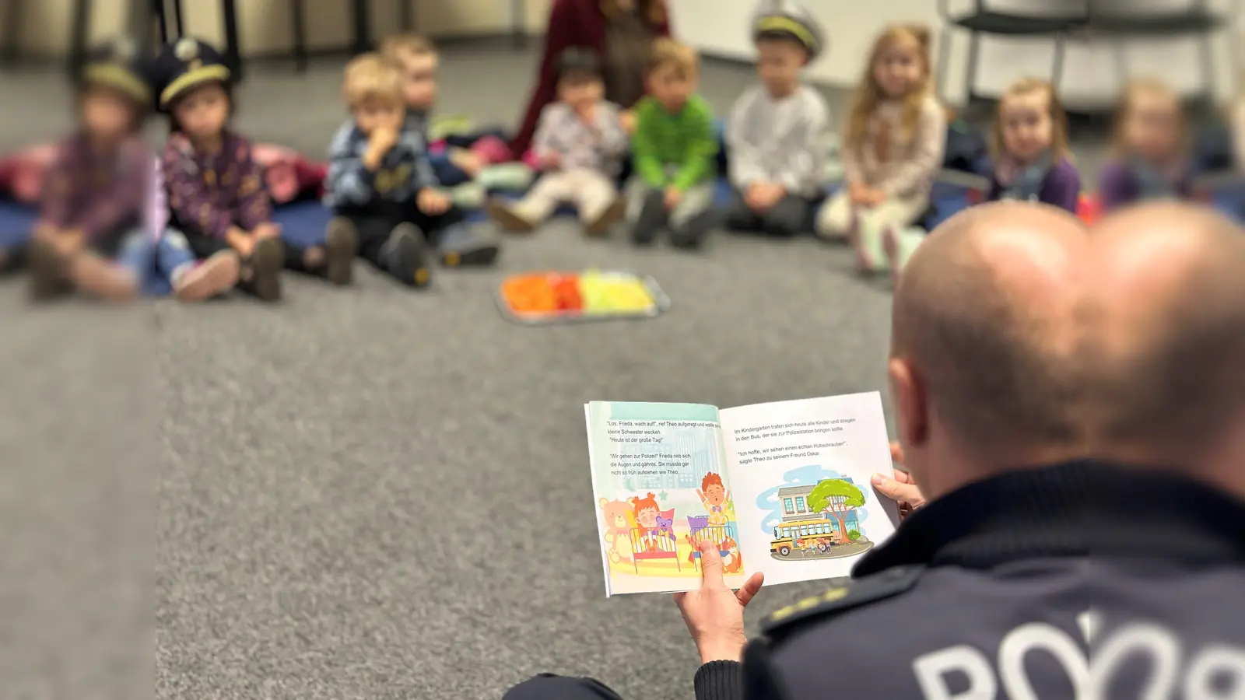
How far is the metal tray on floor at <582, 314> away from the blond child at <887, 147>?
A: 296 centimeters
B: 118 centimeters
C: 187 centimeters
D: 75 centimeters
B
How far from the camera would you say pixel <391, 586> is?
A: 302 centimeters
B: 542 centimeters
A
Estimate the camera's range to the metal tray on floor at <582, 314>.
A: 631 centimeters
B: 421 centimeters
B
Work out which of pixel <229, 178> and pixel <606, 460> is closer to the camera.
A: pixel <606, 460>
B: pixel <229, 178>
A
please estimate depth for the blond child at <887, 147>
A: 491 centimeters
B: 127 centimeters
C: 250 centimeters
A
Checking: how far is pixel <1227, 176> from my camera right now?
A: 246 centimeters
B: 143 centimeters
C: 721 centimeters
D: 421 centimeters
B
Not the pixel distance, the real one: how far is pixel <606, 460> from pixel <1227, 176>?
A: 107 centimeters
B: 51 centimeters
C: 12 centimeters
D: 24 centimeters
A
